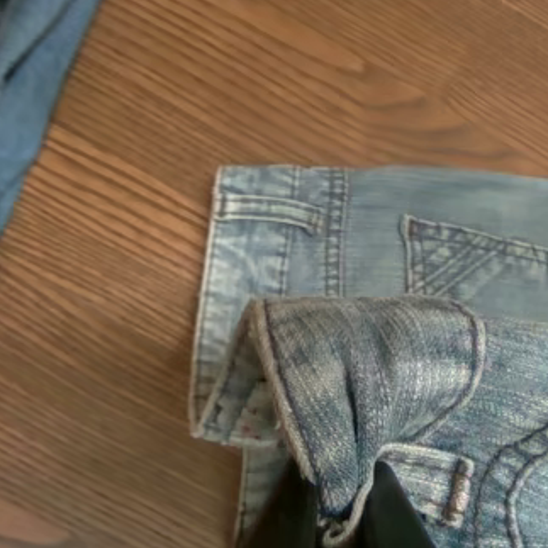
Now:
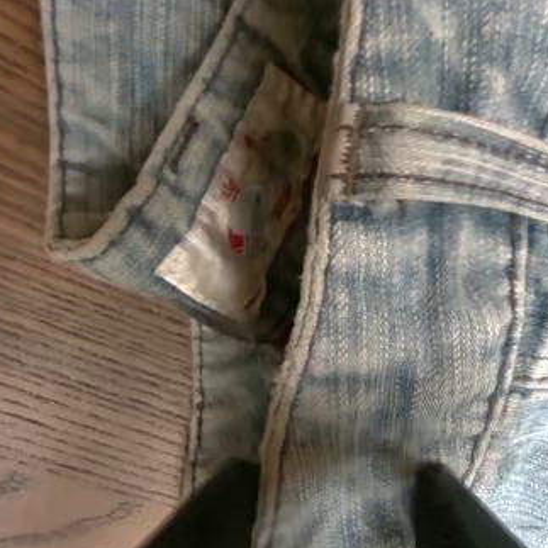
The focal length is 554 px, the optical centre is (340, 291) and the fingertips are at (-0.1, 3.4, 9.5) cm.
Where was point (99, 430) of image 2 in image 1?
[204, 547]
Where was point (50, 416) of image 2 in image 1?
[179, 536]
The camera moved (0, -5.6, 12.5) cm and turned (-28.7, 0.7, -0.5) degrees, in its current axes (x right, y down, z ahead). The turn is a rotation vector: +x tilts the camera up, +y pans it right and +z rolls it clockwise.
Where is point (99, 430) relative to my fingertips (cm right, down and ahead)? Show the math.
Match in image 1: (204, 547)
Lens distortion: small
With the camera's turn undone = (204, 547) rotated by (28.7, -0.7, 0.5) degrees = (208, 252)
Parallax in y = 252 - 430 = -178 px
Pixels from centre = 252 - 291 = -39 px
Depth = (focal length · move down - pixels from centre · move ahead) / parallax = (554 · (-5.6) - (-39) · 12.5) / (-178) = (-3102.4 - (-487.5)) / (-178) = -2614.9 / (-178) = 14.7 cm
Right of the camera = (x - centre x) · depth / focal length = (99 - 340) · 14.7 / 554 = -6.4 cm
Down from the camera = (y - centre y) · depth / focal length = (430 - 291) · 14.7 / 554 = 3.7 cm
From the fingertips = (right, down, depth) - fingertips = (-6.4, 3.7, 14.7) - (-0.1, 3.4, 9.5) = (-6.3, 0.3, 5.2) cm
Would closing now pinch that exact spot? no
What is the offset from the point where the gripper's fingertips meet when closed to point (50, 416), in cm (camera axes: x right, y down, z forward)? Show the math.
Match in image 1: (179, 536)
Lens distortion: small
With the camera's turn undone = (179, 536) rotated by (28.7, -0.7, 0.5) degrees = (184, 243)
Parallax in y = 243 - 416 = -173 px
Pixels from centre = 243 - 291 = -48 px
Depth = (focal length · move down - pixels from centre · move ahead) / parallax = (554 · (-5.6) - (-48) · 12.5) / (-173) = (-3102.4 - (-600)) / (-173) = -2502.4 / (-173) = 14.5 cm
Right of the camera = (x - centre x) · depth / focal length = (50 - 340) · 14.5 / 554 = -7.6 cm
Down from the camera = (y - centre y) · depth / focal length = (416 - 291) · 14.5 / 554 = 3.3 cm
From the fingertips = (right, down, depth) - fingertips = (-7.6, 3.3, 14.5) - (-0.1, 3.4, 9.5) = (-7.5, -0.1, 5.0) cm
Would closing now pinch that exact spot? no
